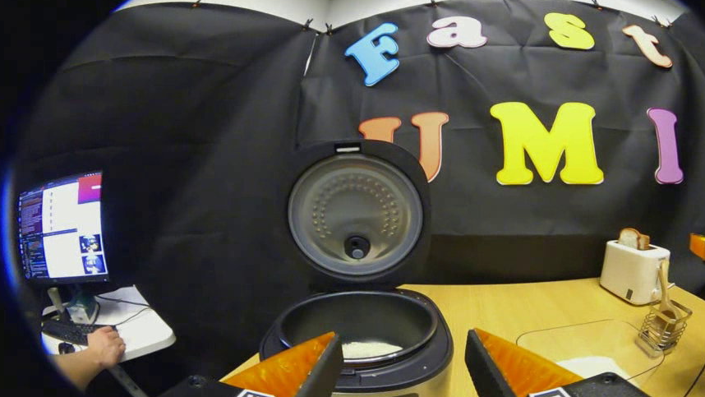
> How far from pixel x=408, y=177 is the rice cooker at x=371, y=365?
251 millimetres
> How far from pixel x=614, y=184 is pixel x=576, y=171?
135 millimetres
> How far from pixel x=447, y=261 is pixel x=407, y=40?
933 millimetres
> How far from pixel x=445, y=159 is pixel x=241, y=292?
862 millimetres
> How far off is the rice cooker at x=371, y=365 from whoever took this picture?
Around 177 millimetres.
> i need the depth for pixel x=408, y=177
I'd say 330 millimetres.
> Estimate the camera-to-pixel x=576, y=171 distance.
I'd say 522 millimetres.
